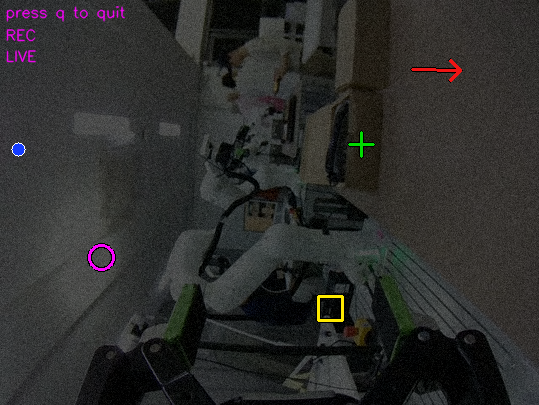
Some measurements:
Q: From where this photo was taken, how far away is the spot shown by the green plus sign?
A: Around 0.69 m.
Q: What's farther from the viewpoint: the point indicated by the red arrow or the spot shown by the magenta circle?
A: The spot shown by the magenta circle, by depth.
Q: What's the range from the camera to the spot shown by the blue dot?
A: Its depth is about 1.47 m.
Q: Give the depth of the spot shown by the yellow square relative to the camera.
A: That's 2.24 m.
